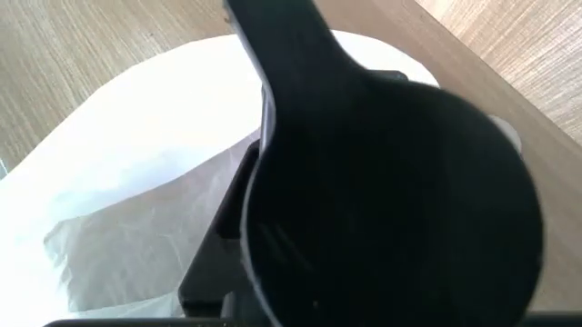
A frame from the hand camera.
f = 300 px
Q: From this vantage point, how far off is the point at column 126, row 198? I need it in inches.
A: 8.3 inches
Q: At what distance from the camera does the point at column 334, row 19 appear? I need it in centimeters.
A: 32.4 centimeters
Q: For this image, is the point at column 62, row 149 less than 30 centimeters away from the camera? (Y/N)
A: Y
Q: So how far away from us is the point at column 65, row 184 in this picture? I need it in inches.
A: 7.3 inches
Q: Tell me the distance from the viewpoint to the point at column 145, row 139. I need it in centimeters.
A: 20.8 centimeters
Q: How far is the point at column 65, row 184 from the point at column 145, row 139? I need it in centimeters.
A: 5.4 centimeters
